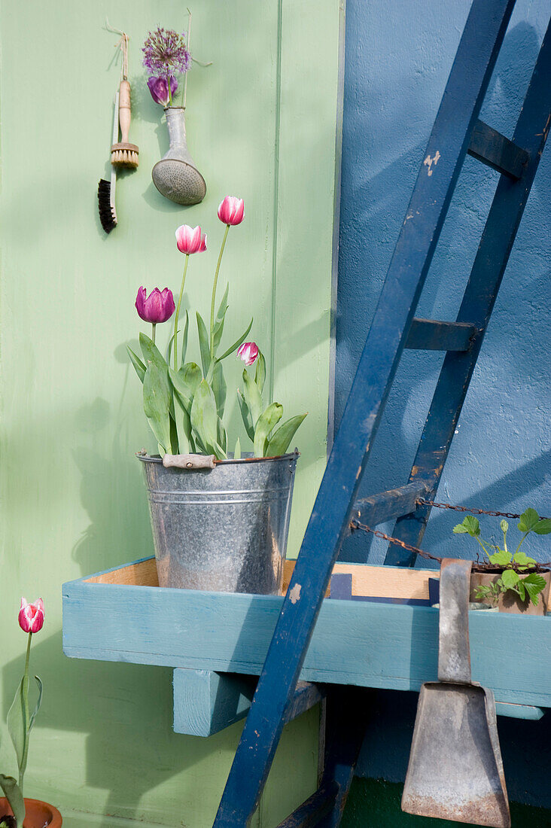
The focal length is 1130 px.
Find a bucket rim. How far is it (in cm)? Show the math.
Pixel: (225, 462)
Edge pixels: (141, 461), (298, 457)
Size in pixels = sqrt((298 - 141)^2 + (461 - 457)^2) = 157 px
Real size: about 27.9 cm
Distance from the camera = focal length * real size / size in pixels = 1130 * 27.9 / 157 = 200.8 cm
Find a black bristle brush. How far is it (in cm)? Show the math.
Pixel: (111, 184)
Edge pixels: (106, 231), (117, 90)
Size in pixels = sqrt((117 - 106)^2 + (231 - 90)^2) = 141 px
Real size: about 30.7 cm
Distance from the camera = focal length * real size / size in pixels = 1130 * 30.7 / 141 = 246.0 cm
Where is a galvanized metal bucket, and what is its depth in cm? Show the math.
Pixel: (222, 522)
Edge pixels: (153, 529), (288, 518)
Size in pixels = sqrt((288 - 153)^2 + (529 - 518)^2) = 135 px
Real size: about 23.9 cm
Distance from the camera = focal length * real size / size in pixels = 1130 * 23.9 / 135 = 200.1 cm
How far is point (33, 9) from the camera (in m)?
2.553
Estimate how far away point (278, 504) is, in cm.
203.7
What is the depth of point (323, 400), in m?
2.335
